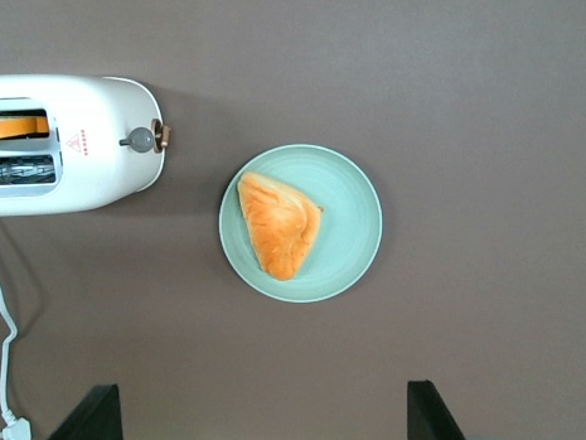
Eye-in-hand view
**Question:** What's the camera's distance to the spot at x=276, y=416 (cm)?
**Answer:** The camera is 68.2 centimetres from the spot at x=276, y=416.

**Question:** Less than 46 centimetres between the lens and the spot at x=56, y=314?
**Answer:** no

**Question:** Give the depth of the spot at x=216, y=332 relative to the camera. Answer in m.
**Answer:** Looks like 0.655 metres.

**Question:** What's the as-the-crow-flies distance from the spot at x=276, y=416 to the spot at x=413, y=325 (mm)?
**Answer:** About 230 millimetres, straight-line.

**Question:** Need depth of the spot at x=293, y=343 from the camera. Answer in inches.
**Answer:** Close to 25.9 inches.

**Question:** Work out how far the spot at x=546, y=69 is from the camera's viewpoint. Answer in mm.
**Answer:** I'd estimate 572 millimetres.

